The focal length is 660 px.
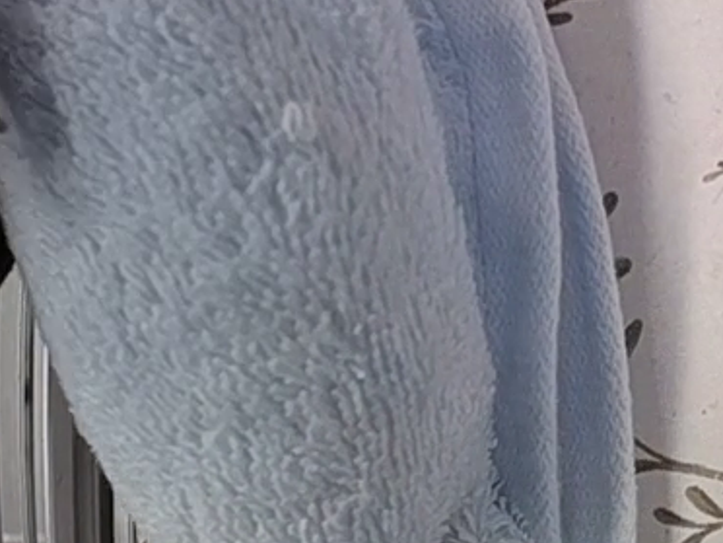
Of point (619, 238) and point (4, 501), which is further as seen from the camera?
point (4, 501)

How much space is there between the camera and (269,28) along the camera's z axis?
2.38 inches

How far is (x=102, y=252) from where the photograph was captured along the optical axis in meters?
0.06

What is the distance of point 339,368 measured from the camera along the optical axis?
65 mm

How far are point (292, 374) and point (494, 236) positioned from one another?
4.9cm

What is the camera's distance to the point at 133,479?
0.220ft

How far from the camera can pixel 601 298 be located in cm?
9.4

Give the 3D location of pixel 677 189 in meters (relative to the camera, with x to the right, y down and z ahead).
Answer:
(0.050, -0.012, 0.095)

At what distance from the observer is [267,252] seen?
6.2 cm

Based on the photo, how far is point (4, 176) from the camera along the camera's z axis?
0.07m

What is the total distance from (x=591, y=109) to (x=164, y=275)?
0.07m

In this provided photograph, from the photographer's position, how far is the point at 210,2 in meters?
0.06

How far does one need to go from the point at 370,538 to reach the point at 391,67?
5.0 centimetres

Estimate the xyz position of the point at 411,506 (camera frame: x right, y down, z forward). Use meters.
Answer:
(0.006, 0.026, 0.070)

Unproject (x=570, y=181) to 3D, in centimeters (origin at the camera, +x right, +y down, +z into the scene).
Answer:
(3.2, -1.3, 9.6)

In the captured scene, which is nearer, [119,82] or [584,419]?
[119,82]

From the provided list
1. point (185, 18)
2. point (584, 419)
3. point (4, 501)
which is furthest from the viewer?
point (4, 501)

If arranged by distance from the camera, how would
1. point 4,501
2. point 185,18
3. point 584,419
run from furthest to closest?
point 4,501 → point 584,419 → point 185,18

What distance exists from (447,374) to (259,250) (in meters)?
0.03

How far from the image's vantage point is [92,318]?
64 mm

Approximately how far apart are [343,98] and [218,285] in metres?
0.02

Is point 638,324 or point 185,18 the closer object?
point 185,18

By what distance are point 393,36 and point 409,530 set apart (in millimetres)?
53
